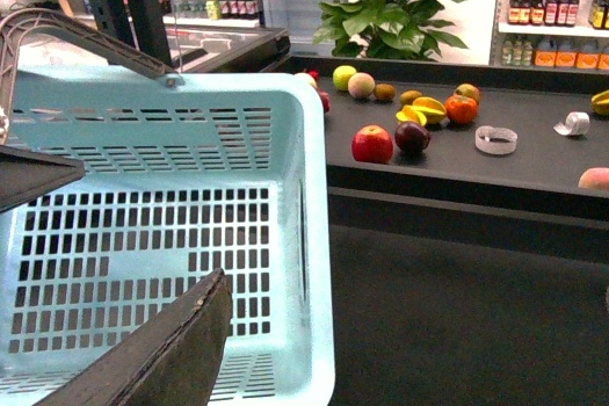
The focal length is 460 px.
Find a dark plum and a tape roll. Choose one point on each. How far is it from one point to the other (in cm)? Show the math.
Dark plum: at (413, 136), depth ≈ 109.2 cm
Tape roll: at (497, 138), depth ≈ 114.3 cm
Difference across the image ≈ 21.1 cm
Depth difference = 114.3 - 109.2 = 5.1 cm
Distance = √(difference across the image² + depth difference²) = √(21.1² + 5.1²) = 21.7 cm
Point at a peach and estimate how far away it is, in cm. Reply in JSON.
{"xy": [601, 179], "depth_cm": 91.1}
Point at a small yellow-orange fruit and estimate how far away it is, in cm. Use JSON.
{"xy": [469, 93], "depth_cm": 128.9}
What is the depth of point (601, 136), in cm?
117.2
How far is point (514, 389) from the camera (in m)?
0.565
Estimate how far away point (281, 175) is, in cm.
52.6
